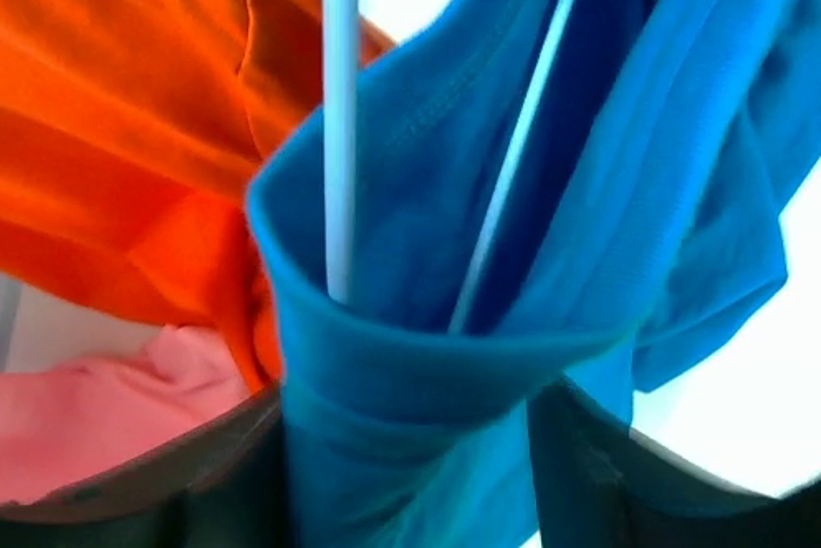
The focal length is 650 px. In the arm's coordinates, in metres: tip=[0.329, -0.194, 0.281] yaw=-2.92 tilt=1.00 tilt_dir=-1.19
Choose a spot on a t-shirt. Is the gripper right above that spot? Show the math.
T-shirt: at (408, 442)
Spot straight below the gripper: (426, 376)
Error right in the image ≈ 0.009 m (measured parallel to the ground, though from here the point appears left of the landing spot)
Error up in the image ≈ -0.010 m
Image right, in the arm's axes = (cos(yaw), sin(yaw)) = (cos(-2.92), sin(-2.92)) = (-0.976, -0.220)
Image up, in the arm's axes = (-sin(yaw), cos(yaw)) = (0.220, -0.976)
Move = error right · image right + error up · image up = 0.009 · (-0.976, -0.220) + (-0.010) · (0.220, -0.976) = (-0.011, 0.008) m
Target = tip + move = (0.329, -0.194) + (-0.011, 0.008) = (0.318, -0.186) m
Distance to move = √((-0.011)² + 0.008²) = 0.014 m
Lined up (within 0.02 m)? 0.014 < 0.02, so yes
